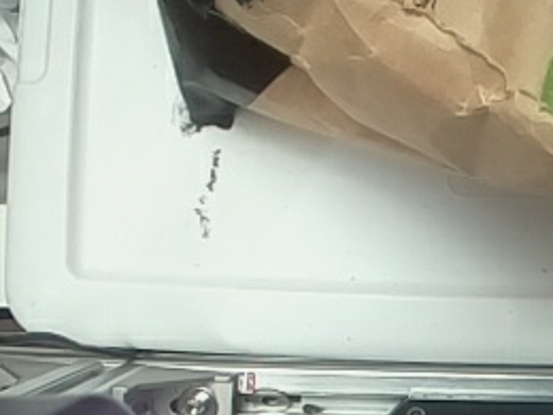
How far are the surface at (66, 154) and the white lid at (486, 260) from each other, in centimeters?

17.7 cm

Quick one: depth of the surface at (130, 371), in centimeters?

30.2 cm

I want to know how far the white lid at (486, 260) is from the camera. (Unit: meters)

0.272 m

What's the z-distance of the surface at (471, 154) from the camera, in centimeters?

17.4 cm

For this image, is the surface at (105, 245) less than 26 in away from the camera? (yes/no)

yes

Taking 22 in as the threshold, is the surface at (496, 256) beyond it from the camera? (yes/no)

no

